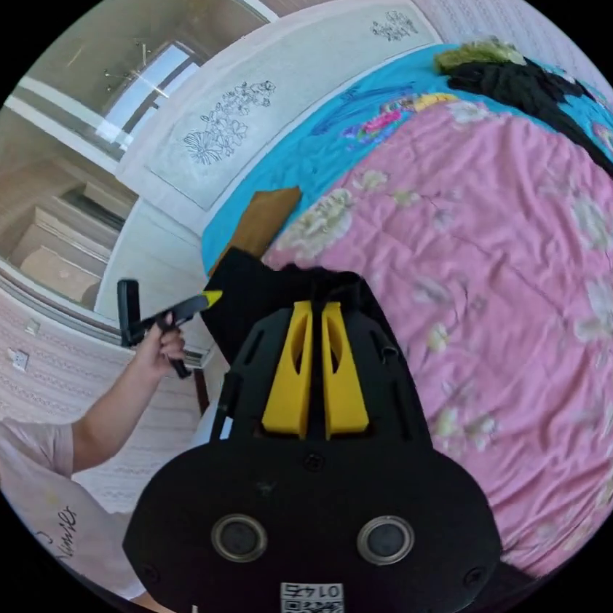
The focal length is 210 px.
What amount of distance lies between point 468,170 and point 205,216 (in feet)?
3.39

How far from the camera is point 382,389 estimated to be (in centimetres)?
6.9

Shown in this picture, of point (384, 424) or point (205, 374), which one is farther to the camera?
point (205, 374)

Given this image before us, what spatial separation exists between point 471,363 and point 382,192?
29.8 centimetres

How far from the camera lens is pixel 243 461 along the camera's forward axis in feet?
0.15

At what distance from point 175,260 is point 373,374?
119.6cm

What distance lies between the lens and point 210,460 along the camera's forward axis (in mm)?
44

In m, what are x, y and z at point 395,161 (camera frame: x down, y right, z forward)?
(-0.277, 0.171, 0.314)

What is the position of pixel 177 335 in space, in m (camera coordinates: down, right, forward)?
(0.053, -0.229, 0.322)

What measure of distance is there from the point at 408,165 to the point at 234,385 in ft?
1.39

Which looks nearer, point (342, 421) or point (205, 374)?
point (342, 421)

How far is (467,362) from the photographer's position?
0.18m

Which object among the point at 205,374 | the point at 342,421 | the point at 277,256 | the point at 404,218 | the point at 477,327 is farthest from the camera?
the point at 205,374

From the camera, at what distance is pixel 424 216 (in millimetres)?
256

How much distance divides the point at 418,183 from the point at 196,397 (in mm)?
1881

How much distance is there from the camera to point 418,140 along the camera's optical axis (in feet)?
0.96

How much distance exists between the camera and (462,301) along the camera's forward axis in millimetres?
202

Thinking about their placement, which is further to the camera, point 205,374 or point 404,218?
point 205,374

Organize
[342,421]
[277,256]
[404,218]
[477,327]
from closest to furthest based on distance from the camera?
[342,421] < [477,327] < [404,218] < [277,256]

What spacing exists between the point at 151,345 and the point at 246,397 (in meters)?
0.33

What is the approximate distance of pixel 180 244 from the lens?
93.6cm

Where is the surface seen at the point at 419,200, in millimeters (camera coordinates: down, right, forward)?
(-165, 177, 266)

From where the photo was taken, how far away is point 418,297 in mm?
233
